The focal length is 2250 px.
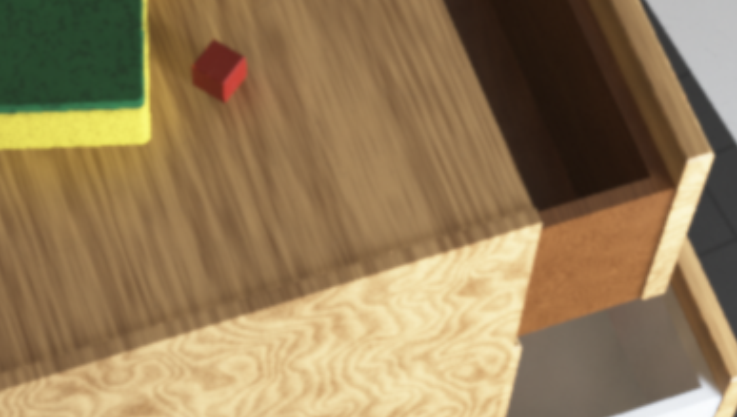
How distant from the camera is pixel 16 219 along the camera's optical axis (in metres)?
0.914

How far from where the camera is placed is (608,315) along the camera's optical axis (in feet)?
4.556

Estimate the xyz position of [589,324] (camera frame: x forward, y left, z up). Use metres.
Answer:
(1.386, -0.136, -0.072)

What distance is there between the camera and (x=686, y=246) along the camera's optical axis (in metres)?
1.261

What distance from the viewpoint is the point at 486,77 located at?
1121 millimetres

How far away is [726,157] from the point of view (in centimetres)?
145.5

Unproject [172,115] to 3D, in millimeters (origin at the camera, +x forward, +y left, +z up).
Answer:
(939, 82, 39)

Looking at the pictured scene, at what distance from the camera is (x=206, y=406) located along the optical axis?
966mm

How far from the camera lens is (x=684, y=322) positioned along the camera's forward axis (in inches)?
49.92

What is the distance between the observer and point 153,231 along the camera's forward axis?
914 millimetres

